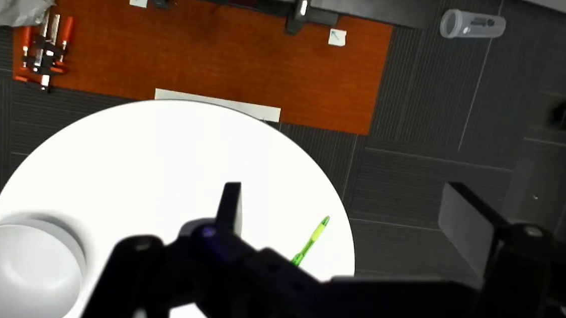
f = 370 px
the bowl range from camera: 0.6 metres
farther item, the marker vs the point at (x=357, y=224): The point at (x=357, y=224)
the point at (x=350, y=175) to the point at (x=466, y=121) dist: 0.5 metres
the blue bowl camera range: Not found
